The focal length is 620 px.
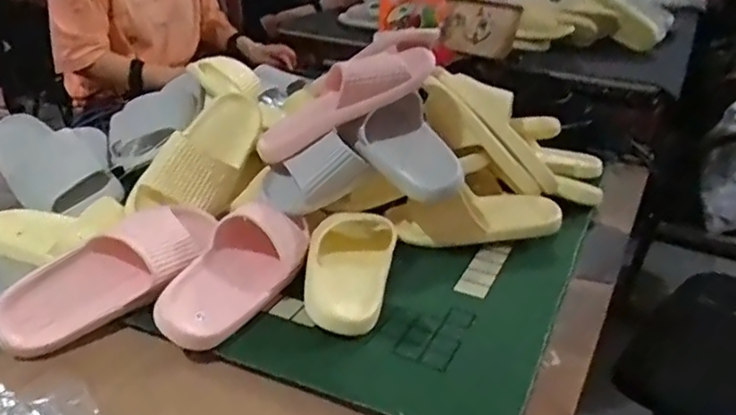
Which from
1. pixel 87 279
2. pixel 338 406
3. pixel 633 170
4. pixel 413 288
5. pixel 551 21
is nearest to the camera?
pixel 338 406

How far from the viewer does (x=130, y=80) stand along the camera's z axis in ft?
4.751

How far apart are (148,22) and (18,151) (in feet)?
2.266

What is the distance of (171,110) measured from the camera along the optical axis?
3.398ft

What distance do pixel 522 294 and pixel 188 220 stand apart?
43.9 centimetres

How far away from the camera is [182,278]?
2.262ft

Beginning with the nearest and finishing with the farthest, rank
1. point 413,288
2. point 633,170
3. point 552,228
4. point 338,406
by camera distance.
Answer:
1. point 338,406
2. point 413,288
3. point 552,228
4. point 633,170

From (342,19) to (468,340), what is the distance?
1.435 meters

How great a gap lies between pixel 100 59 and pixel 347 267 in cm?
98.3

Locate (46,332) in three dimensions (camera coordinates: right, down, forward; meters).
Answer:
(-0.343, 0.133, 0.665)

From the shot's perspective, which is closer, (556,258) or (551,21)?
(556,258)

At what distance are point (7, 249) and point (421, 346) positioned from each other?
0.530m

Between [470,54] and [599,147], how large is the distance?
1.236 feet

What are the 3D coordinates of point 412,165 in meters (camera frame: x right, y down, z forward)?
(0.064, -0.062, 0.906)

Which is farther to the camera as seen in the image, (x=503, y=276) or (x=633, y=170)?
(x=633, y=170)

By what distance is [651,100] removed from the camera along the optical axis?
4.417 feet

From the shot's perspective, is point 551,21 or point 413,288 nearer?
point 413,288

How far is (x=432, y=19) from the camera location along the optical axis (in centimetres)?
154.7

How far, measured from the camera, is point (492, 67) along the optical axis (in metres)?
1.456

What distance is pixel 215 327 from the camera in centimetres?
65.9

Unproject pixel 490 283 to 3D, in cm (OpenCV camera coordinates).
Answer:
(16.0, 9.9, 81.3)

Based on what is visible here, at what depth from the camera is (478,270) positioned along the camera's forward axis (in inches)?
33.03

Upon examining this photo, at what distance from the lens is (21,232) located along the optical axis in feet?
2.620
